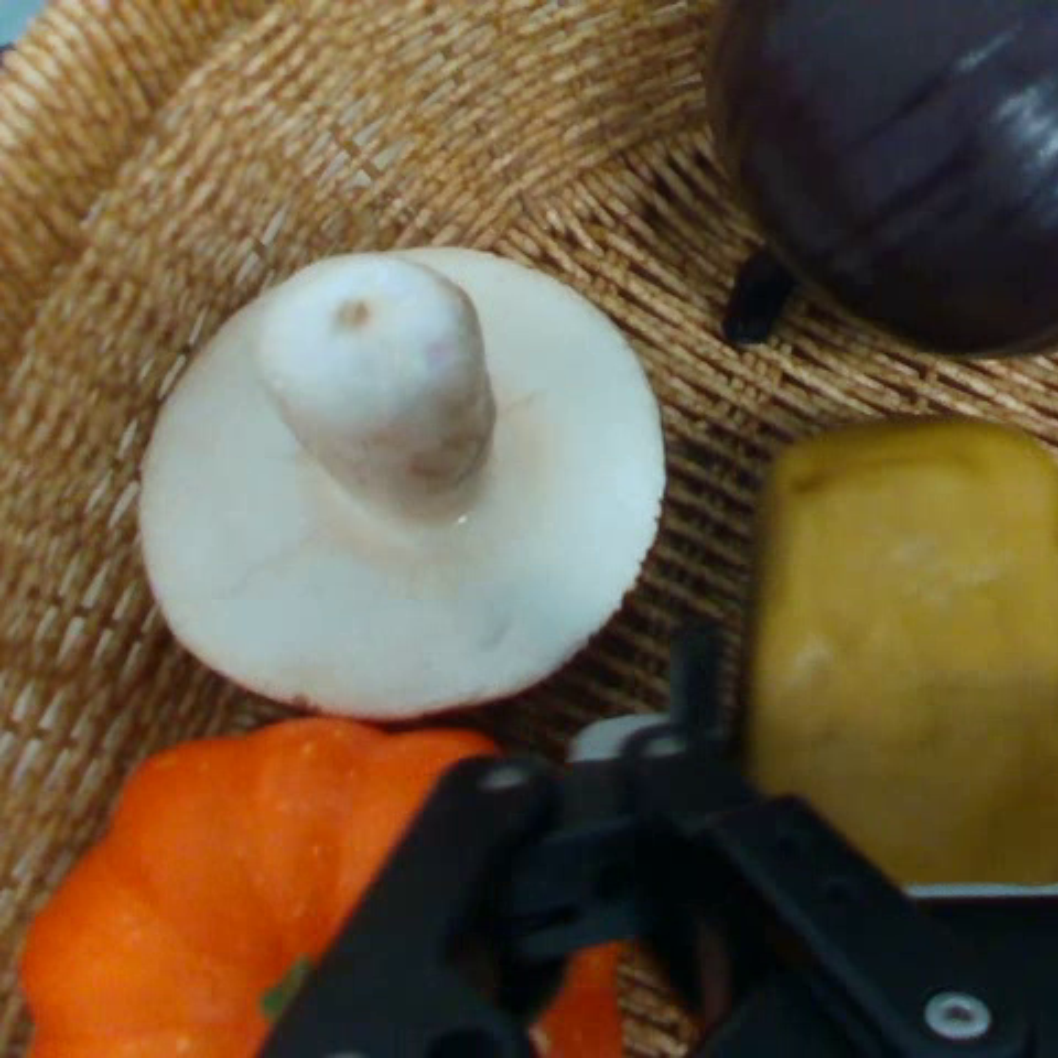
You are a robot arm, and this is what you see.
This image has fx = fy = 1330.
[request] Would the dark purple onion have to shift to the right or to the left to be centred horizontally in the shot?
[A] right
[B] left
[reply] [B] left
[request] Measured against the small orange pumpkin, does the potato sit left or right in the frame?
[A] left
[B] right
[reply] [B] right
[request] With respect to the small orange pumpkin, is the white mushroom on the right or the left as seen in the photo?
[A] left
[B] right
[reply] [B] right
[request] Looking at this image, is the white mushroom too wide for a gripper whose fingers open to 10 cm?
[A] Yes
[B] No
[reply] [B] No
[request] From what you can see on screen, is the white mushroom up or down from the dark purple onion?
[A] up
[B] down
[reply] [B] down
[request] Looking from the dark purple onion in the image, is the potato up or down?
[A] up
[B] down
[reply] [B] down
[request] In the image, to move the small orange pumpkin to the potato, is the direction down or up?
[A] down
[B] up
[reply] [B] up
